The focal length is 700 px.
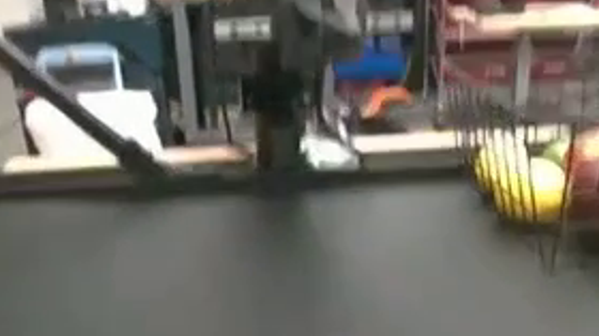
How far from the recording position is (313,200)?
711mm

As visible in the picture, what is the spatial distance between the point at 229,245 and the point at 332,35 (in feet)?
0.656

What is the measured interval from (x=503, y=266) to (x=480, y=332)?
0.348ft

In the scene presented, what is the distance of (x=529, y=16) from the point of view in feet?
11.295

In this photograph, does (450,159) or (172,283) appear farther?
(450,159)

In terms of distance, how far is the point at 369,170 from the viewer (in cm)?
75.5

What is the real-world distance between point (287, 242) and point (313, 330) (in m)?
0.155

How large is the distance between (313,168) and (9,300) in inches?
13.61

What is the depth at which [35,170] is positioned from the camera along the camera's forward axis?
0.784m

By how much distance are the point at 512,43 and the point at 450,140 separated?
2.974m

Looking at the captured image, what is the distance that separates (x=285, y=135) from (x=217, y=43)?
0.625ft

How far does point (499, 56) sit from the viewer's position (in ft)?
12.108

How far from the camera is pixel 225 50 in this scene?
57.5 centimetres

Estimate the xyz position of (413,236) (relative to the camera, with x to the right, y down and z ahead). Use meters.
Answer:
(0.100, 0.061, 0.611)

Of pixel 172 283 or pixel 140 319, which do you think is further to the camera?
pixel 172 283

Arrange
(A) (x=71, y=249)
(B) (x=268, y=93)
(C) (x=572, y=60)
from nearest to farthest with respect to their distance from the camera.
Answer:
(A) (x=71, y=249) < (B) (x=268, y=93) < (C) (x=572, y=60)

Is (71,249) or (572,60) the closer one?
(71,249)

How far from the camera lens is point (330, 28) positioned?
0.535 m

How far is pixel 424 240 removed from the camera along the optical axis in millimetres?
599

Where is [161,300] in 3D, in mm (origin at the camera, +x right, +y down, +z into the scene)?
(-103, 99, 511)

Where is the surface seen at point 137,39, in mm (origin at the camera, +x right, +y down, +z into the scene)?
(-612, -479, 2699)

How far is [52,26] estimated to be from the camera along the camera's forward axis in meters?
2.641

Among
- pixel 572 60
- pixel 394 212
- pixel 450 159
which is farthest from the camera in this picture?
pixel 572 60
